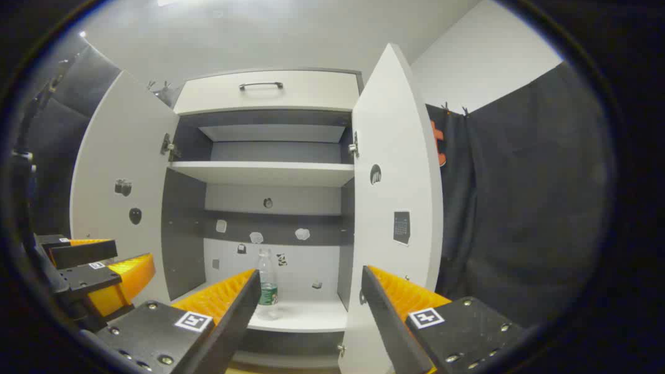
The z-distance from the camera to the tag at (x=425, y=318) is 0.065m.
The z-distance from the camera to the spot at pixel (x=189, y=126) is 0.450m.
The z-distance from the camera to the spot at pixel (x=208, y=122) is 0.452m.
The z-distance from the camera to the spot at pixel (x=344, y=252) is 0.604m.
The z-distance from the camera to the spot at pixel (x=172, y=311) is 0.053m.
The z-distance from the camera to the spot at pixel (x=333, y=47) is 1.425m.
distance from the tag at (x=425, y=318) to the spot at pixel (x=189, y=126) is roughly 0.658m
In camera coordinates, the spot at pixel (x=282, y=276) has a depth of 0.646m.
